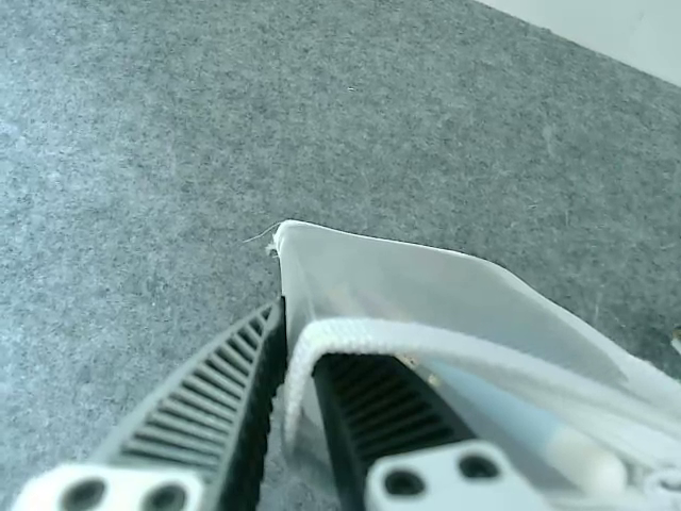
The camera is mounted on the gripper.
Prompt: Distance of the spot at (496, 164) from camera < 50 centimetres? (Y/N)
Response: Y.

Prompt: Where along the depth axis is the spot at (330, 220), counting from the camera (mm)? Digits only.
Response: 336

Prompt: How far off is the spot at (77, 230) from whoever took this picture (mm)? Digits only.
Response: 305

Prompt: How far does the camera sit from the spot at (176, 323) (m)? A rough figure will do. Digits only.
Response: 0.29

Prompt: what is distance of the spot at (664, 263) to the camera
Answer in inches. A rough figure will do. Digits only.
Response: 14

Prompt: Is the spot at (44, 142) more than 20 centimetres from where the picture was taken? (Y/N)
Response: Y.

